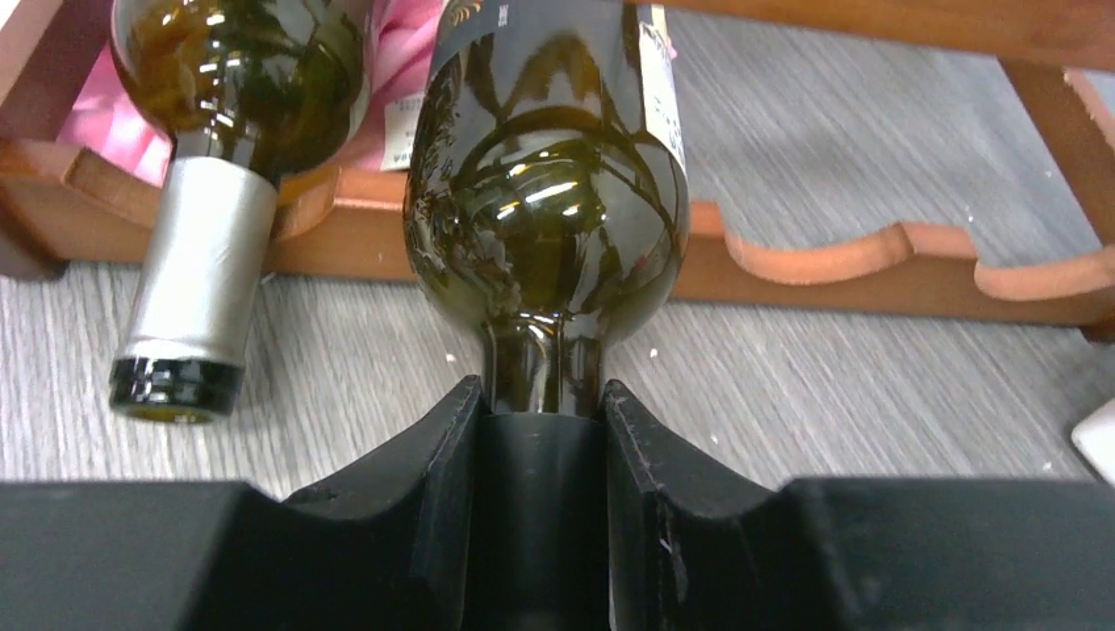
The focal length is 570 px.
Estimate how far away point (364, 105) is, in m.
0.196
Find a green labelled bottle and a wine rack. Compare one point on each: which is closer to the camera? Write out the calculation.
Green labelled bottle: at (547, 207), depth ≈ 12.1 cm
Wine rack: at (79, 209), depth ≈ 16.1 cm
Compare the depths: 12.1 < 16.1
Closer to the camera: green labelled bottle
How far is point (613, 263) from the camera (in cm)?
12.6
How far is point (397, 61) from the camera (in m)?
0.225
